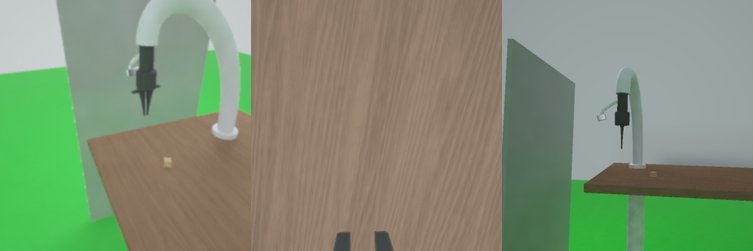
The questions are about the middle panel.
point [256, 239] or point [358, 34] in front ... point [358, 34]
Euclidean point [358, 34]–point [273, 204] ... 131 mm
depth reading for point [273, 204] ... 252 mm
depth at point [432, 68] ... 230 mm
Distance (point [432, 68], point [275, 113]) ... 104 mm
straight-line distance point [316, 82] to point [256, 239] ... 126 mm
